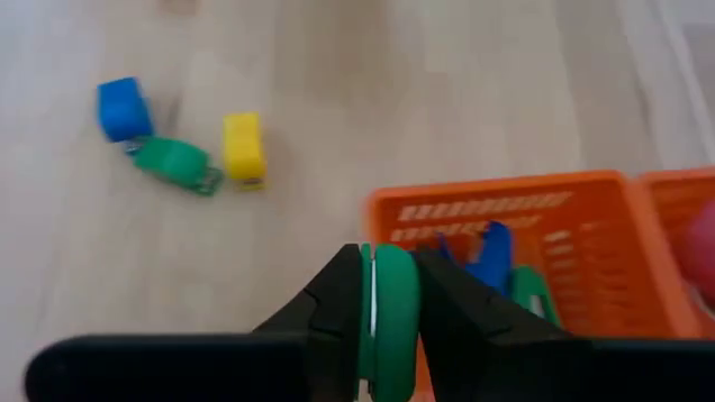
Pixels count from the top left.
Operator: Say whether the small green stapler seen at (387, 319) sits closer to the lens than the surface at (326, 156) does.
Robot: yep
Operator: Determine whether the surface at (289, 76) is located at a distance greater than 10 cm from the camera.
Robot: yep
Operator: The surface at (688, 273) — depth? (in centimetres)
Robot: 16.9
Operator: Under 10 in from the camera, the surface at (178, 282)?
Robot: yep
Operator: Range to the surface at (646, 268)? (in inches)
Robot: 5.6
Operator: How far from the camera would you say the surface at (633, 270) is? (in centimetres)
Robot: 14.8
